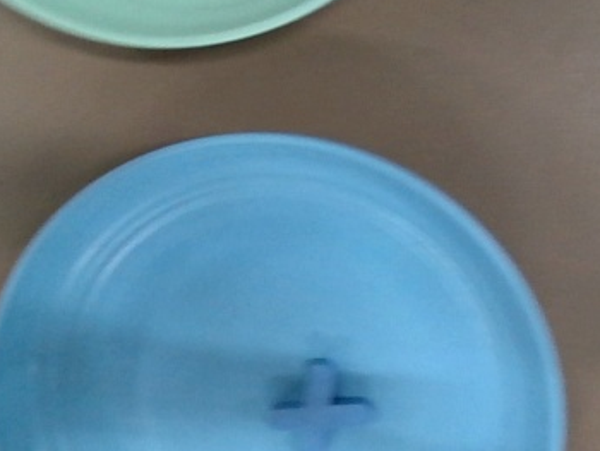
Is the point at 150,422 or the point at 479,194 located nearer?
the point at 479,194

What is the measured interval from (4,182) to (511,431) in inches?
8.09

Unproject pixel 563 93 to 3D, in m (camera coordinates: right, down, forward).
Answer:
(0.090, -0.045, 0.220)

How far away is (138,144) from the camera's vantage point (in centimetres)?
24.8

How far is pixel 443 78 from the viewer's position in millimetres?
226

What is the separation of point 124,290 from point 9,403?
5.6 cm

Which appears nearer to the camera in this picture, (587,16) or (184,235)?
(587,16)

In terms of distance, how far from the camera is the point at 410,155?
23.1cm

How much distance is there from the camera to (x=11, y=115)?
0.256m

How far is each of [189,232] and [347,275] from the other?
0.058 metres

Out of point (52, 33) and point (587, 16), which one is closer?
point (587, 16)

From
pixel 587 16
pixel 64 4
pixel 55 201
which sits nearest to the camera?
pixel 587 16

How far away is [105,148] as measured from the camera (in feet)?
0.822

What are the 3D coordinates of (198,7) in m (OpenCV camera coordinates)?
(-0.033, -0.073, 0.229)

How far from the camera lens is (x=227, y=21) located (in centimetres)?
22.2

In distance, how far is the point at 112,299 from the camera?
24.8cm

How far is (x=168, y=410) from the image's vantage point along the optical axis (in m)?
0.257

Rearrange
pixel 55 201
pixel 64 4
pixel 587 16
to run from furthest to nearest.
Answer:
pixel 55 201, pixel 64 4, pixel 587 16

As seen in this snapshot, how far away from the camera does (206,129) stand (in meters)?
0.243

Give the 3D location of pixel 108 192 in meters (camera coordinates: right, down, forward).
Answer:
(-0.063, -0.011, 0.229)

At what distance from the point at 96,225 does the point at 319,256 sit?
77 mm

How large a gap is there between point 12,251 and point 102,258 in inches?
1.70

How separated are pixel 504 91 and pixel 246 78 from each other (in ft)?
0.296
